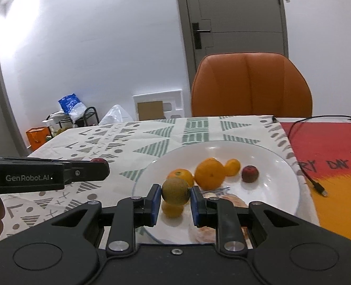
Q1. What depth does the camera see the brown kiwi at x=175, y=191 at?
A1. 5.1 inches

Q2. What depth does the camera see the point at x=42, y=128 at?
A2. 83.1 inches

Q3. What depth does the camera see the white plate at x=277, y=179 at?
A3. 9.2 inches

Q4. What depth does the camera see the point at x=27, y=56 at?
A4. 70.4 inches

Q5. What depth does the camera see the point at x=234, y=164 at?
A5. 11.0 inches

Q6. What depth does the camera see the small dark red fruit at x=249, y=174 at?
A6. 10.2 inches

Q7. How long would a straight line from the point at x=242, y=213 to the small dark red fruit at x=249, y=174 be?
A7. 7.4 inches

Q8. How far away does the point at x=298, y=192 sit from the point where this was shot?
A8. 7.3 inches

